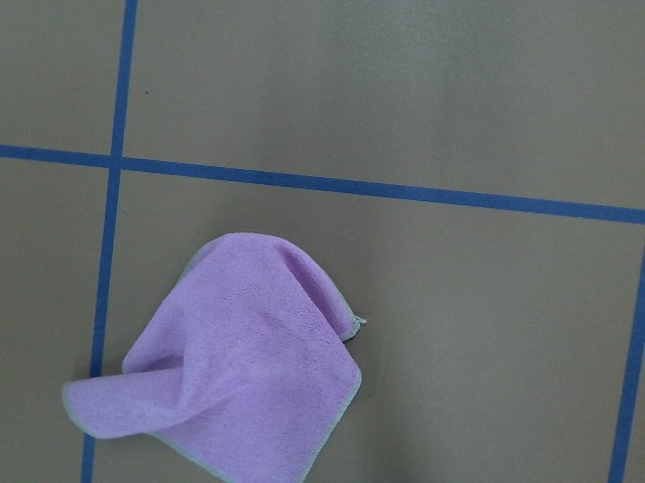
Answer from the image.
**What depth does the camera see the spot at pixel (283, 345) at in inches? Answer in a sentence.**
The spot at pixel (283, 345) has a depth from the camera of 13.2 inches.

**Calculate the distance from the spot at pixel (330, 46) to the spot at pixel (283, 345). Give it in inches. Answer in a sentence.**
A string stretched from the spot at pixel (330, 46) to the spot at pixel (283, 345) would measure 8.7 inches.

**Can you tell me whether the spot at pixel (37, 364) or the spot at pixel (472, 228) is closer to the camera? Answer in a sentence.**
When the spot at pixel (37, 364) and the spot at pixel (472, 228) are compared by distance to the camera, the closer is the spot at pixel (472, 228).

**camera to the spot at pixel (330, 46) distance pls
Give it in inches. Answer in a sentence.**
From the look of it, the spot at pixel (330, 46) is 13.6 inches from the camera.

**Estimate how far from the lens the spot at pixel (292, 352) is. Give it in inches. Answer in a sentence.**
The distance between the lens and the spot at pixel (292, 352) is 13.3 inches.

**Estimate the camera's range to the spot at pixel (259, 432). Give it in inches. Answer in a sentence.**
The range from the camera to the spot at pixel (259, 432) is 14.2 inches.

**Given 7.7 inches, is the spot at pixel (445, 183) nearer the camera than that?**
No.

